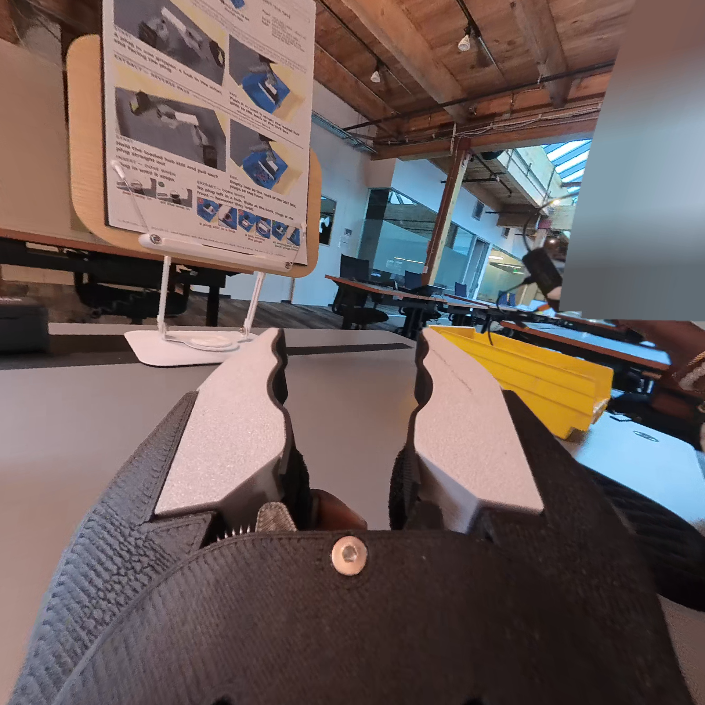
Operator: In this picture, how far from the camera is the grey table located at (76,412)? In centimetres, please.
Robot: 27.1 centimetres, roughly.
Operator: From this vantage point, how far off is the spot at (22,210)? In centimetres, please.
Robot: Maybe 420.1 centimetres.
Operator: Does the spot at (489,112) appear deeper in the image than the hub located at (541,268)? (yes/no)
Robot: yes
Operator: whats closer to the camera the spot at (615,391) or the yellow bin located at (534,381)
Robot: the yellow bin located at (534,381)
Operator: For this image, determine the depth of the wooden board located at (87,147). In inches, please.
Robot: Roughly 13.4 inches.
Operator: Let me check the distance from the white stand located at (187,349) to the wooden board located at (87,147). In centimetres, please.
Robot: Somewhere around 26.6 centimetres.
